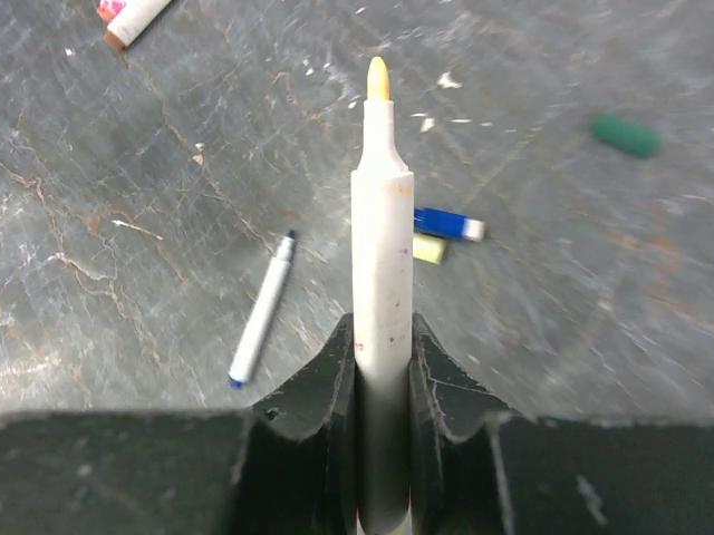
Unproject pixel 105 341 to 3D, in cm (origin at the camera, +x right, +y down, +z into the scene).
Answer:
(-14.1, 4.2, 28.1)

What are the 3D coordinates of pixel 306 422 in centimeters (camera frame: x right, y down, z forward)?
(-0.7, 2.3, 7.1)

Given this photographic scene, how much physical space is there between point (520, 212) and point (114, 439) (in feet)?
0.750

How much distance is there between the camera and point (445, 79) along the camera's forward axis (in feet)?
0.819

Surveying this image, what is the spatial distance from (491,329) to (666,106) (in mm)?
139

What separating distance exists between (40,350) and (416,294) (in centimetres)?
22.0

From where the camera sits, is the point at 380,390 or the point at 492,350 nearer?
the point at 380,390

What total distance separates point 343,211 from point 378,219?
6.48 inches

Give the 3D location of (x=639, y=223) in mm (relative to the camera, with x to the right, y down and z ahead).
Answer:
(138, -21, 224)

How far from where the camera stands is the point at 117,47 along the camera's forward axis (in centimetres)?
29.0

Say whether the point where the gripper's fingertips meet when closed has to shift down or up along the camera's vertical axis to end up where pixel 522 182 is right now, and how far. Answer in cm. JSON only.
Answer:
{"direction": "up", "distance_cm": 6.0}

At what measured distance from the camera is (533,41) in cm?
24.1

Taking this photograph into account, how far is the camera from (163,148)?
28.2 cm

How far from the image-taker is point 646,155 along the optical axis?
8.83 inches

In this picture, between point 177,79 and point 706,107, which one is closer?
point 706,107

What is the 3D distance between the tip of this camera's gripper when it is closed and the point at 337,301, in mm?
106

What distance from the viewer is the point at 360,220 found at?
0.096 metres

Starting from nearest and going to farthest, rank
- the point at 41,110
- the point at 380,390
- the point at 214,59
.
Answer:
1. the point at 380,390
2. the point at 214,59
3. the point at 41,110

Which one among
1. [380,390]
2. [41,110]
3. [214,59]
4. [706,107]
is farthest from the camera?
[41,110]

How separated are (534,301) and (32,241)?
0.942ft

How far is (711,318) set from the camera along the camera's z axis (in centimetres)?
21.5

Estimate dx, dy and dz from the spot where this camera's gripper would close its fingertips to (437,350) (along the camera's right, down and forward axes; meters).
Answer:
(0.010, 0.002, -0.039)

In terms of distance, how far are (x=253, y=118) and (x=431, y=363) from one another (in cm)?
21.2

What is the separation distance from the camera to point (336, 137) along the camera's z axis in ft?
0.853

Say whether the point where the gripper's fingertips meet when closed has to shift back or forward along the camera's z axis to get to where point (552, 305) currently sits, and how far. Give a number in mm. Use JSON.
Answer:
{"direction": "forward", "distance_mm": 81}

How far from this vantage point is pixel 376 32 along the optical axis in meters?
0.259

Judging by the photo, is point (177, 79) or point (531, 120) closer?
point (531, 120)
